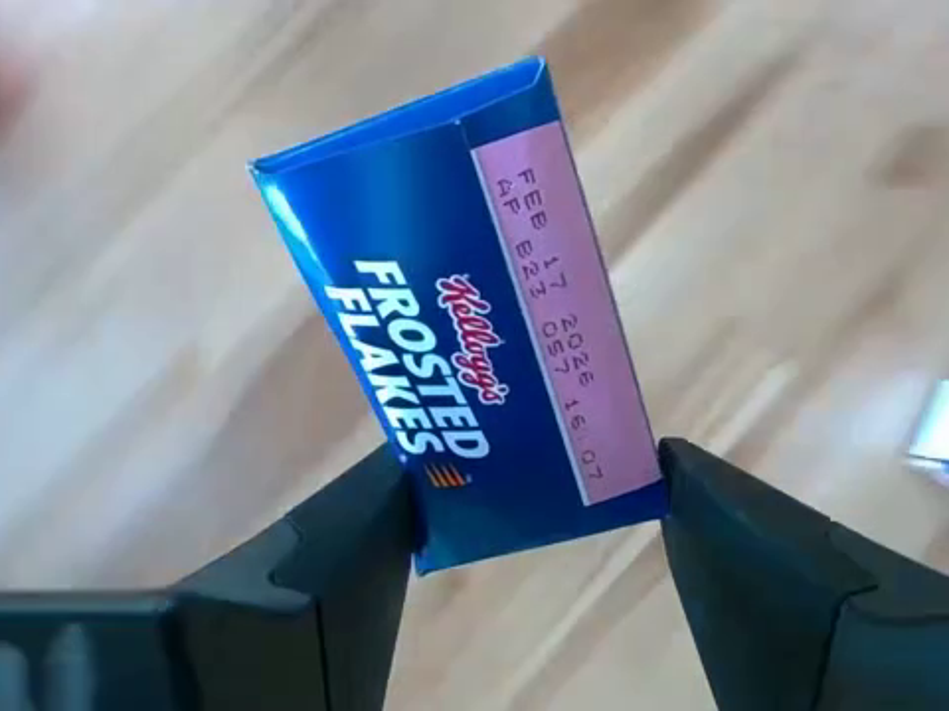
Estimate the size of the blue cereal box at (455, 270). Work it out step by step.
True size ≈ 6.7 cm
Edges: (395, 108), (556, 539)
Apparent size = √((556 − 395)² + (539 − 108)²) = 460 px
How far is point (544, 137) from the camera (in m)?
0.081
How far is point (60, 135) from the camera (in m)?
0.246
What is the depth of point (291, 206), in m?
0.083
